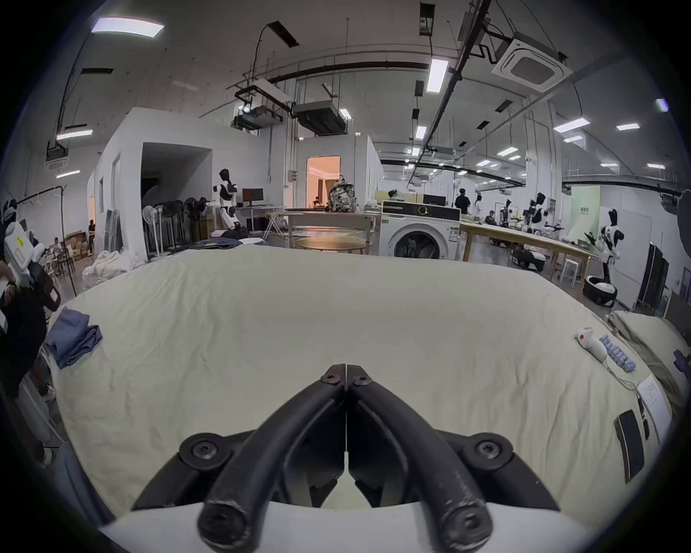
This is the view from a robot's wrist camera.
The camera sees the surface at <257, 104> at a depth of 12.9 feet.
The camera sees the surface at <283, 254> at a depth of 3.1 feet.
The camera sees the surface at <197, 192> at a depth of 13.4 feet.
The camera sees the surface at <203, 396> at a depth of 0.7 feet.
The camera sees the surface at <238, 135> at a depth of 14.3 feet.
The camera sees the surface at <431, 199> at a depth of 23.1 feet.
